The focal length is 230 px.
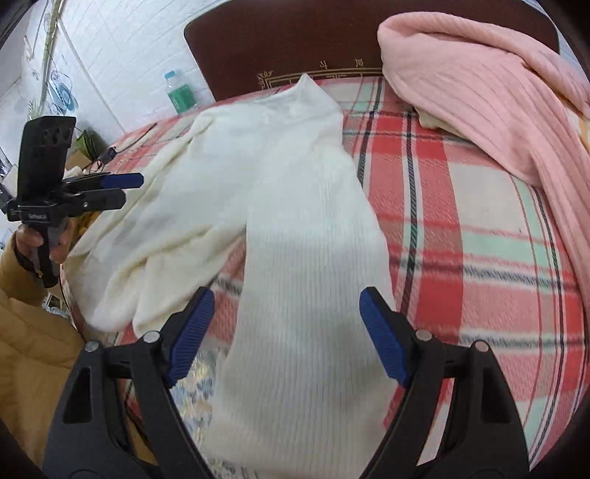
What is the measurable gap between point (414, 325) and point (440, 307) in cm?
2.2

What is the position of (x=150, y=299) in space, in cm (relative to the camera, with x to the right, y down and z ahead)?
(-10.3, 5.0, 14.5)

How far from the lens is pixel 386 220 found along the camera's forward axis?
16.8 cm

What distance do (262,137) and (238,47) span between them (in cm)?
31.8

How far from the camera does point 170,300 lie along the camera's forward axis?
15.2 centimetres

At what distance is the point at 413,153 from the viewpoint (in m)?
0.200

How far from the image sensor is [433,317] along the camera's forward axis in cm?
11.4

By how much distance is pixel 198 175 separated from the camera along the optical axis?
279 mm

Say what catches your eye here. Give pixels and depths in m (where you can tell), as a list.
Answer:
- pink ribbed knit garment (497, 103)
- green label (179, 96): 0.513 m
- cream ribbed knit sweater (295, 206): 0.189 m

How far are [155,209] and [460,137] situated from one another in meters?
0.396

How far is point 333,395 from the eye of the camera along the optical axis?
106mm

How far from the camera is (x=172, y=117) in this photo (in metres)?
0.594

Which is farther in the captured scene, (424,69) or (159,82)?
(159,82)

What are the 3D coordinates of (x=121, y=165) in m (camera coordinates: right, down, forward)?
(-0.472, -0.194, 0.504)

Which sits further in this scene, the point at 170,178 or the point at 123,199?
the point at 170,178

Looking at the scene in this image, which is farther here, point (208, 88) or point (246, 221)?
point (208, 88)

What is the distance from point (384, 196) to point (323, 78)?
0.354 meters

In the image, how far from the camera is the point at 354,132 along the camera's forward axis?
247 mm
